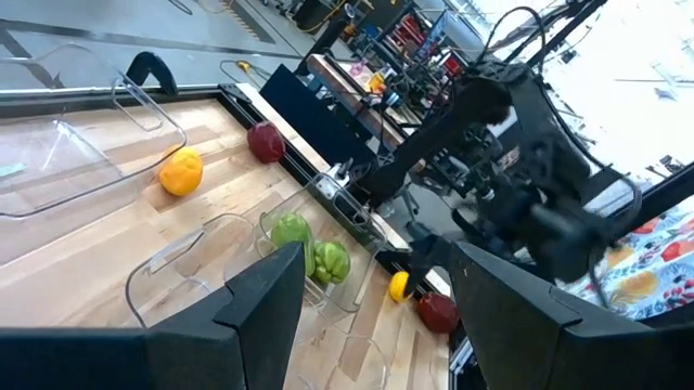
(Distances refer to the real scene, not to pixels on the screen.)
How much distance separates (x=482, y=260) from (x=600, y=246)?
34.4 cm

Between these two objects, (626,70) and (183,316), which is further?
(626,70)

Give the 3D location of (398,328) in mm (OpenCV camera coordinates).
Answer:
(91, 243, 649)

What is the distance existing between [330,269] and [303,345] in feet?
0.400

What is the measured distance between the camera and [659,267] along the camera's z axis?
241.4 centimetres

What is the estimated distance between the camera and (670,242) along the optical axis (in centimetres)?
255.2

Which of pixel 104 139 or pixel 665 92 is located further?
pixel 665 92

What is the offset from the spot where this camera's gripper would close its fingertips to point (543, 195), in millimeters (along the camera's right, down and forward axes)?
(213, -22, 291)

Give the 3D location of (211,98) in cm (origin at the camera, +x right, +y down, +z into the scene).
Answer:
(-28.8, -21.0, 73.6)

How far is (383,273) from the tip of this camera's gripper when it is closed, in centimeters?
65.7

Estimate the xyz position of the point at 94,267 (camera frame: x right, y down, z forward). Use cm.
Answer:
(-26.1, 7.1, 35.7)

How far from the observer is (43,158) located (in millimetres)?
394

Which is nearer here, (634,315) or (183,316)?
(183,316)

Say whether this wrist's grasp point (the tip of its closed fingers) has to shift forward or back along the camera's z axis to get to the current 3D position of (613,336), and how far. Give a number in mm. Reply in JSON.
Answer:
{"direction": "back", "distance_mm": 61}

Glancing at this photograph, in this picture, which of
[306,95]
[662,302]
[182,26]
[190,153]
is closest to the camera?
[190,153]

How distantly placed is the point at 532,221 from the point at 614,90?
4741 millimetres

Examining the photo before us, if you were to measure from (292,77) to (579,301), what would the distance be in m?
1.775

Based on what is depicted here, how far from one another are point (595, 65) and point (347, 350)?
4.874 metres

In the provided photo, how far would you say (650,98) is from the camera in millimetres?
3776

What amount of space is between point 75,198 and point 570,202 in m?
0.551

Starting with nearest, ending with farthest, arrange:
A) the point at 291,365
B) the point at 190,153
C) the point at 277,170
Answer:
1. the point at 291,365
2. the point at 190,153
3. the point at 277,170

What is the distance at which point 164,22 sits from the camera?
8.877 ft

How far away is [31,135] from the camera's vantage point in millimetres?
401

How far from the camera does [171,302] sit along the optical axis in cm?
38.8

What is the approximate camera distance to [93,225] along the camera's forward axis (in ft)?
1.261

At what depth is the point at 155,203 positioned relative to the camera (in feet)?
1.515

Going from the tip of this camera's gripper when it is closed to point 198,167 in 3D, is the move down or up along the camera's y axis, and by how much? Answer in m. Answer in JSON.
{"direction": "up", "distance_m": 0.062}
